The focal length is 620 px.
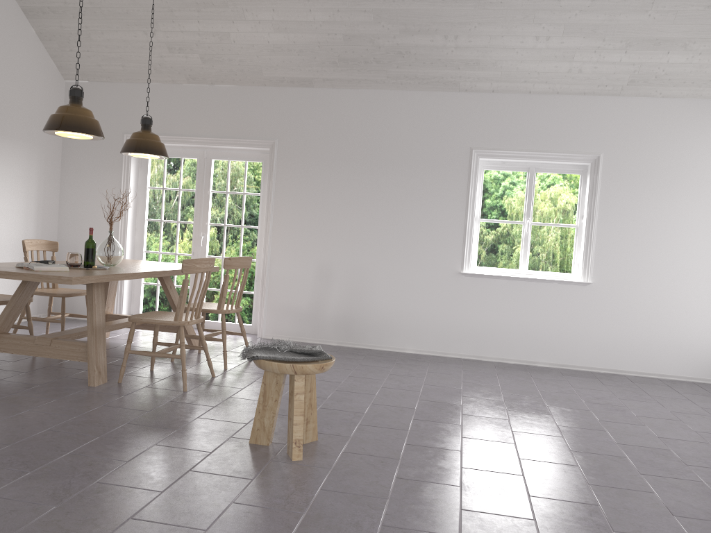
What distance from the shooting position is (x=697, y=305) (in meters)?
5.77

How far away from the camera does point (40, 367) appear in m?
4.53

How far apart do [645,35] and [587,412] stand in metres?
3.26

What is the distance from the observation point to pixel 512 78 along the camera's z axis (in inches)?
230

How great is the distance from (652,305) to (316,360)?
13.3 feet

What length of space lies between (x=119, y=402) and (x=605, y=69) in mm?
4910

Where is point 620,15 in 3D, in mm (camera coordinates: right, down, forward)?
(2218, -2101, 5155)

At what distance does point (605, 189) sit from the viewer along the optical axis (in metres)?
5.88

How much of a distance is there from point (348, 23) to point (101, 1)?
2.39 m

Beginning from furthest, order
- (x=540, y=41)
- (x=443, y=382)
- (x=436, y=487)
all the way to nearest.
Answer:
(x=540, y=41), (x=443, y=382), (x=436, y=487)

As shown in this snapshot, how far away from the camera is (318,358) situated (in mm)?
3140

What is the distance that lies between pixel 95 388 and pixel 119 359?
37.5 inches

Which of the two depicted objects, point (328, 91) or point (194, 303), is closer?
point (194, 303)

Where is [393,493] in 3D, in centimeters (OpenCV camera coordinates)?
(17, 100, 270)

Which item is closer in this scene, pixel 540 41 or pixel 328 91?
pixel 540 41

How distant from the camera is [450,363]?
5.84 metres

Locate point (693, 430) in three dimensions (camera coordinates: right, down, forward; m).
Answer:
(2.25, 1.09, 4.09)

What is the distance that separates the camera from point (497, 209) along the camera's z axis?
6267 mm

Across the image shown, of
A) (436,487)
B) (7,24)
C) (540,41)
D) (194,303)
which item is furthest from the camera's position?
(7,24)

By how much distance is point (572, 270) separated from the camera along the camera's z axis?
614cm

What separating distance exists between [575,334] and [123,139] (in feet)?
16.9

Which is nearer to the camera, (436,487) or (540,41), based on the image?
(436,487)

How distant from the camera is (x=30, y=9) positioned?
608 cm
